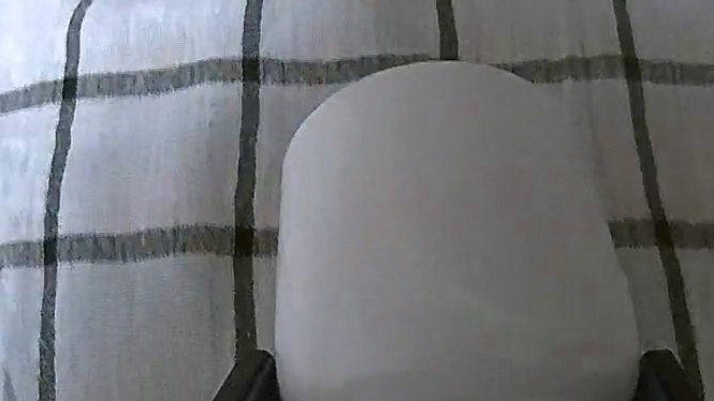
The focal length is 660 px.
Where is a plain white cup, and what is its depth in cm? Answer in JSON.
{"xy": [453, 346], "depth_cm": 9.3}
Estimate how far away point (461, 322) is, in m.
0.095
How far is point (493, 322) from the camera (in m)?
0.095
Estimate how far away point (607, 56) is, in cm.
19.9
